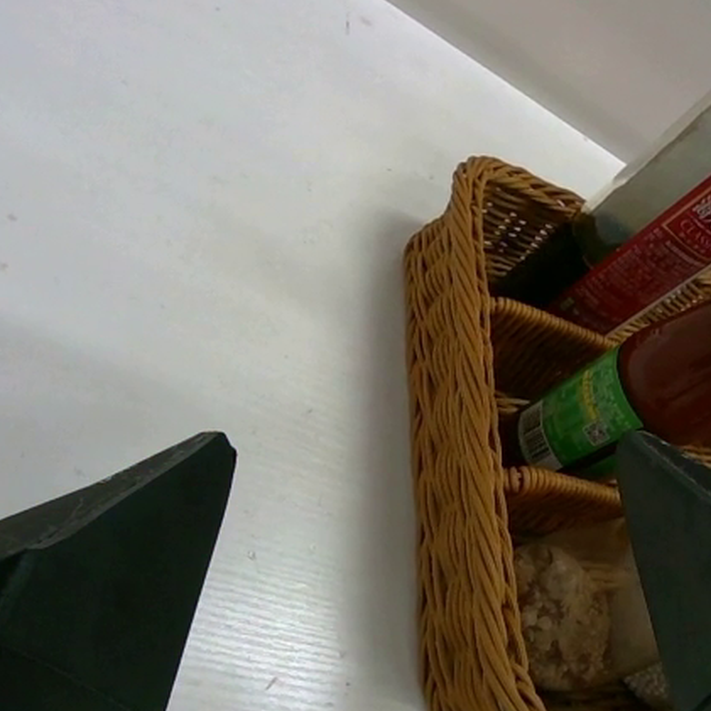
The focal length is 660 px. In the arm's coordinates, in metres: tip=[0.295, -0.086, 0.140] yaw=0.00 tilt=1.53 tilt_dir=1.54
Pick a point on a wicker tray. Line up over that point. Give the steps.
Wicker tray: at (485, 355)
Where the gripper would land: (231, 598)
Gap right in the image ≈ 0.070 m
Gap up in the image ≈ 0.099 m
Image right, in the arm's axes = (cos(yaw), sin(yaw)) = (cos(0.00), sin(0.00)) = (1.000, 0.000)
Image up, in the arm's axes = (-sin(yaw), cos(yaw)) = (0.000, 1.000)
Move = gap right × image right + gap up × image up = 0.070 × (1.000, 0.000) + 0.099 × (0.000, 1.000) = (0.070, 0.099) m
New position = tip + move = (0.295, -0.086) + (0.070, 0.099) = (0.365, 0.013) m
Length of the move = √(0.070² + 0.099²) = 0.121 m
Already lined up (within 0.02 m)? 0.121 ≥ 0.02, so no
